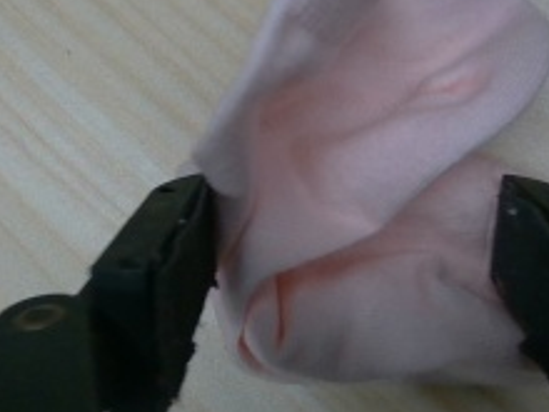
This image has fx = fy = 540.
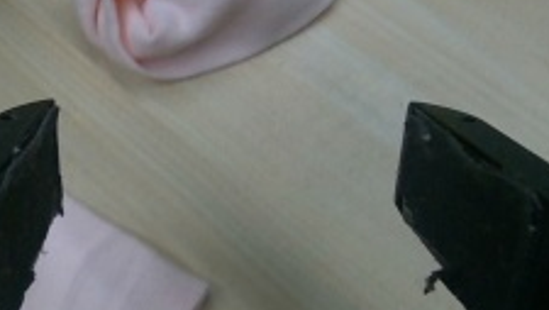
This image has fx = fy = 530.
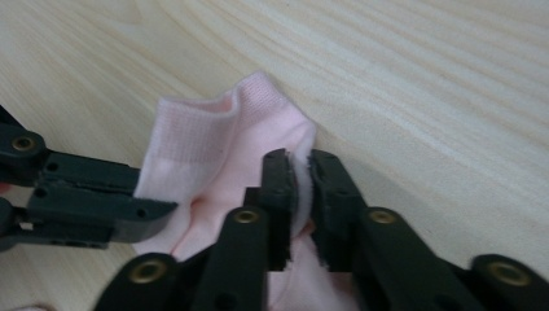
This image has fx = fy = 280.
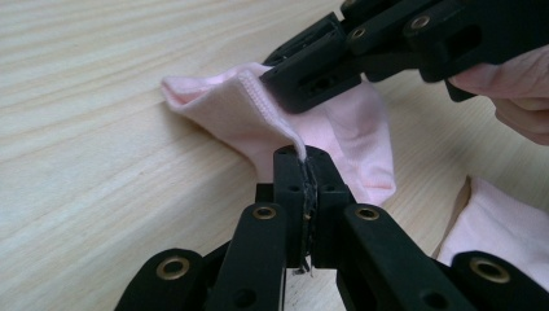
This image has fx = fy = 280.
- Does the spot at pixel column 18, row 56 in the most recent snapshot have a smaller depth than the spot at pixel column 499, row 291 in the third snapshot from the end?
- no
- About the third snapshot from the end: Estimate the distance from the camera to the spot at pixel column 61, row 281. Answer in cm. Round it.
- 15 cm
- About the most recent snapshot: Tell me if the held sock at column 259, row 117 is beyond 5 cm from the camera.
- yes
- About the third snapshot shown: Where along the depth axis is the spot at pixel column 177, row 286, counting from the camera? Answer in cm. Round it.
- 5 cm
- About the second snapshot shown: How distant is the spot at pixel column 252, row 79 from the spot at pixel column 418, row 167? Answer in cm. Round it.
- 9 cm
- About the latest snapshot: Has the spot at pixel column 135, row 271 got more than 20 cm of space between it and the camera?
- no
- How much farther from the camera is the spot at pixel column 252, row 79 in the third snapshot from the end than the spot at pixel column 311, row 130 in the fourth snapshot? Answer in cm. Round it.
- 5 cm
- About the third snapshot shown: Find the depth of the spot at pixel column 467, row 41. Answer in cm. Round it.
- 12 cm
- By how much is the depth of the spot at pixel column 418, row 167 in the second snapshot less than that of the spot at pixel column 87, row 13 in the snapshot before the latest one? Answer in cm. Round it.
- 8 cm
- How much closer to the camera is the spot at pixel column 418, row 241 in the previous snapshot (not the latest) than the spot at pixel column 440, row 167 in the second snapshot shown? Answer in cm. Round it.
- 3 cm
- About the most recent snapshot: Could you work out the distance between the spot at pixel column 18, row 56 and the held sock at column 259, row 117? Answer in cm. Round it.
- 11 cm
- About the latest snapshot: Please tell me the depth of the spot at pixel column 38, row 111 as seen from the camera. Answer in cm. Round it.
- 11 cm
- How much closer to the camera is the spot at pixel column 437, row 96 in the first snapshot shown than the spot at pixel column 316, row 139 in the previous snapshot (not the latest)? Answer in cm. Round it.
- 3 cm
